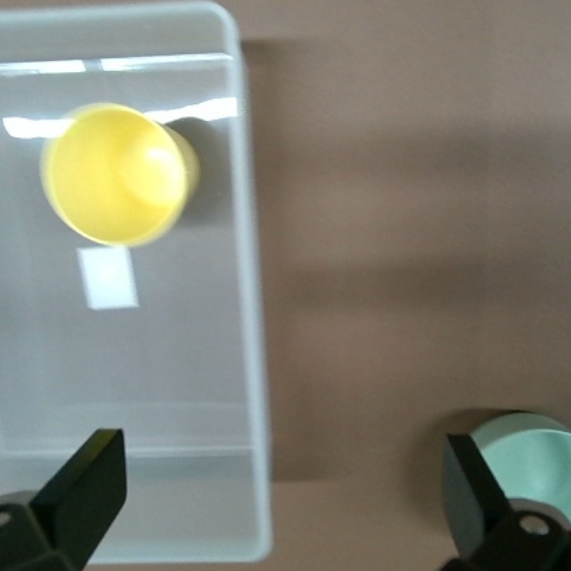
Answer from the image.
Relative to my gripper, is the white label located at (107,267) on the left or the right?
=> Left
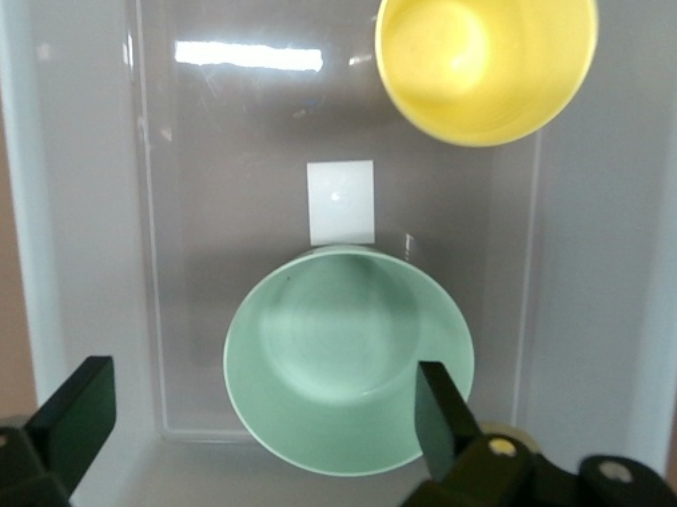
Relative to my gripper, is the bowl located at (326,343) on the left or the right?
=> Right
